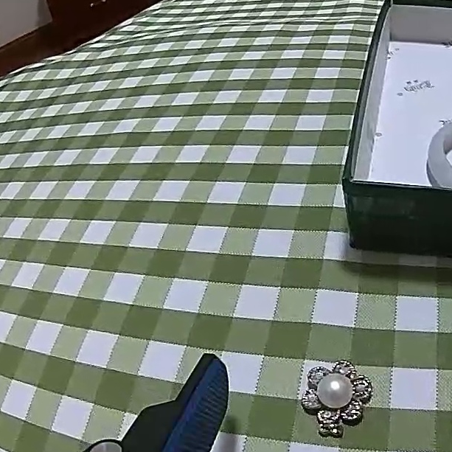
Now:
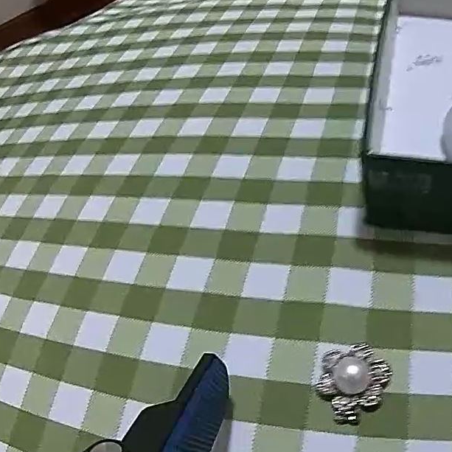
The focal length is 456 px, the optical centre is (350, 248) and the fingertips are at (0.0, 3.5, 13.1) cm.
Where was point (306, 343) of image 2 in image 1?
[293, 360]
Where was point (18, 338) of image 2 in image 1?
[23, 354]
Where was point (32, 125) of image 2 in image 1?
[36, 150]
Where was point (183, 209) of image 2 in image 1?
[180, 234]
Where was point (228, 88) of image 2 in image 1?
[224, 115]
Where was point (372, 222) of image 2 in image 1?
[358, 246]
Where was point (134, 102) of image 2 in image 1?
[134, 128]
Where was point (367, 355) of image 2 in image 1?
[349, 372]
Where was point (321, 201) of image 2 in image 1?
[309, 226]
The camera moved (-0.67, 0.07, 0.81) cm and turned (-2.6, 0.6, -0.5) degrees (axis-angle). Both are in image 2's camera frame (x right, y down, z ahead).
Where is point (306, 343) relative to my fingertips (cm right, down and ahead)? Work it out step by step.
In image 1: (293, 360)
Lens distortion: small
Without the rotation = (293, 360) rotated by (2.6, -0.6, 0.5) degrees = (288, 338)
Disparity in x = 288 - 306 = -18 px
Pixels from centre = 288 - 350 = -62 px
Depth = (focal length * move right - pixels from centre * move ahead) / disparity = (456 * (-0.67) - (-62) * 0.81) / (-18) = (-305.52 - (-50.22)) / (-18) = -255.3 / (-18) = 14.2 cm
Right of the camera = (x - centre x) * depth / focal length = (306 - 350) * 14.2 / 456 = -1.4 cm
Down from the camera = (y - centre y) * depth / focal length = (343 - 248) * 14.2 / 456 = 3.0 cm
Offset = (right, down, depth) - fingertips = (-1.4, 3.0, 14.2) - (0.0, 3.5, 13.1) = (-1.4, -0.5, 1.1) cm
Between the fingers? maybe
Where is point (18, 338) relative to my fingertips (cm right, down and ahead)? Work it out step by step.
In image 1: (23, 354)
Lens distortion: too large to triangulate
Depth by eye ≈ 13.6 cm
Right of the camera ≈ -12.6 cm
Down from the camera ≈ 3.4 cm
Offset = (right, down, depth) - fingertips = (-12.6, 3.4, 13.6) - (0.0, 3.5, 13.1) = (-12.6, -0.1, 0.5) cm
Between the fingers? no
